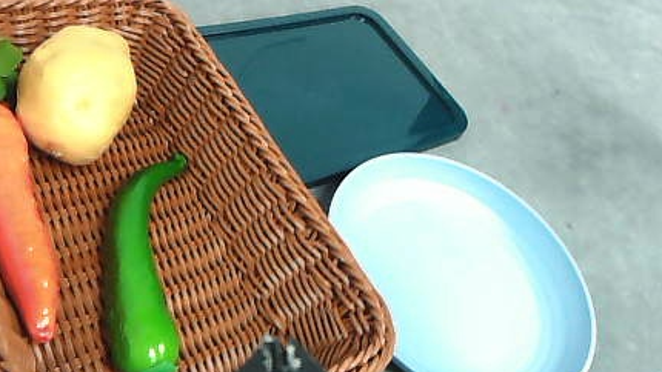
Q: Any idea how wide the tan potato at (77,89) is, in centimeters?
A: Approx. 6.2 cm.
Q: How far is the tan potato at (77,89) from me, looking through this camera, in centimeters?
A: Approx. 37.7 cm.
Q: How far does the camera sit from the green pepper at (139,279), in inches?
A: Approx. 13.9 in.
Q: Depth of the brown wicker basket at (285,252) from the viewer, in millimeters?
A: Approx. 402 mm.
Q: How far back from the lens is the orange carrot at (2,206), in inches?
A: Approx. 13.7 in.
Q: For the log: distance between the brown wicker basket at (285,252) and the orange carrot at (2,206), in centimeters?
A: Approx. 15.3 cm.
